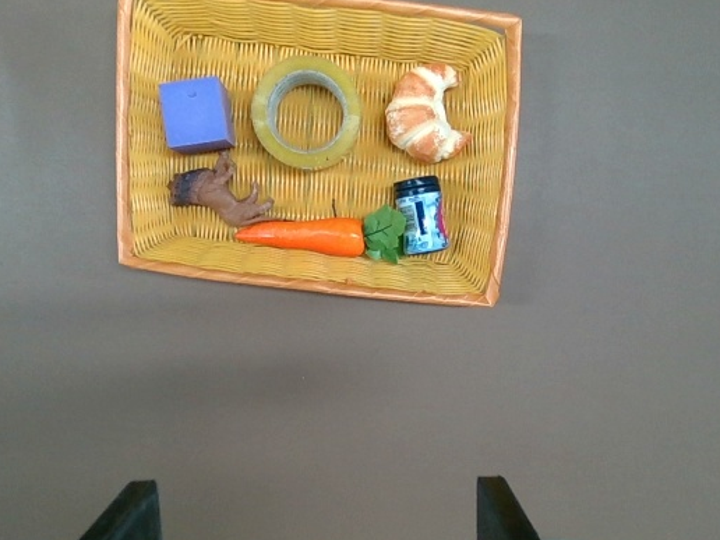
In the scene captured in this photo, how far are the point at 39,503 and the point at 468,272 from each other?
22.72 inches

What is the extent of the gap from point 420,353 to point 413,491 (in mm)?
168

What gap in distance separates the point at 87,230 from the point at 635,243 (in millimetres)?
621

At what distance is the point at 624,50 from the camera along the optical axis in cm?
59.3

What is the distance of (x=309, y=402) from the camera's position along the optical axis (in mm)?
623

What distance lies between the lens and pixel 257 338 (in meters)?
0.618

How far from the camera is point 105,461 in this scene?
2.063 feet

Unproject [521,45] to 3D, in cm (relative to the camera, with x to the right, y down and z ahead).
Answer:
(15.8, -22.0, 53.6)

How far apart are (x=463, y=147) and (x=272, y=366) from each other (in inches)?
12.73

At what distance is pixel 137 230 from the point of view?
55.8 cm

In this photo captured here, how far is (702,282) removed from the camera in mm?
613

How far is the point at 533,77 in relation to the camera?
59.7 centimetres

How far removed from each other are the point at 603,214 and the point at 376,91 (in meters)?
0.288

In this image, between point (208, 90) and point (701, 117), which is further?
point (701, 117)

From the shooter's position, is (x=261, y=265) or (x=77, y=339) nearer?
(x=261, y=265)

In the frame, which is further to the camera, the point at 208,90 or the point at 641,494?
the point at 641,494

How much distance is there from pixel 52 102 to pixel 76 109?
27 millimetres

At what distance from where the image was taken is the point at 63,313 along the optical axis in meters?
0.616

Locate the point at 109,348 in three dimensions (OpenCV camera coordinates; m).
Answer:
(-0.291, 0.091, 0.619)

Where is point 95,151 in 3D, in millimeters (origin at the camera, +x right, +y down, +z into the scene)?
(-295, -132, 603)

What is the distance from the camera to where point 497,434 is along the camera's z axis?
0.628m
